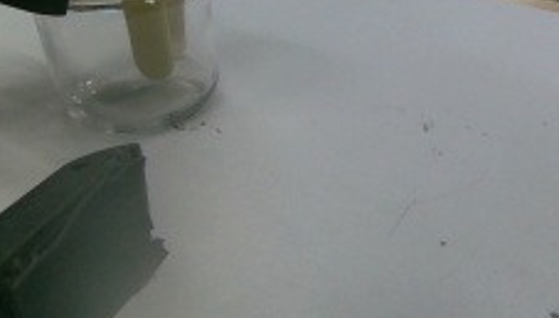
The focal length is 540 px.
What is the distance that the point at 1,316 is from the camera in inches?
2.45

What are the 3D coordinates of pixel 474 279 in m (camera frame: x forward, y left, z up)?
(0.188, -0.071, -0.044)

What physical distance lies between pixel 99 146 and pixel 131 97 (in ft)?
0.098

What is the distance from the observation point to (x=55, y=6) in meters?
0.236

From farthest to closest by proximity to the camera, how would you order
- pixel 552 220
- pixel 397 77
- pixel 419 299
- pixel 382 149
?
1. pixel 397 77
2. pixel 382 149
3. pixel 552 220
4. pixel 419 299

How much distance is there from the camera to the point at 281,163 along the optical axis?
25.8 centimetres

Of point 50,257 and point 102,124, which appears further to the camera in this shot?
point 102,124

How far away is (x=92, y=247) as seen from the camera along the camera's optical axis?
0.076m

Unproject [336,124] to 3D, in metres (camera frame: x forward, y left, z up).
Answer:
(0.284, -0.031, 0.019)

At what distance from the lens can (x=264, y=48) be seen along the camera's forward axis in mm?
377

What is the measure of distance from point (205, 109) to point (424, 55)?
15.2cm

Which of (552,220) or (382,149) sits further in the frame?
(382,149)

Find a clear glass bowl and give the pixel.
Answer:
(131, 72)

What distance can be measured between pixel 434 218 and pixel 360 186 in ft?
0.122

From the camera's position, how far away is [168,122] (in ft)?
0.964

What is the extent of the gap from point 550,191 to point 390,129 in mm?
86

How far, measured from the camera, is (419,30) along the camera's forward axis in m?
0.389

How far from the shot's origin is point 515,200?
0.221 m
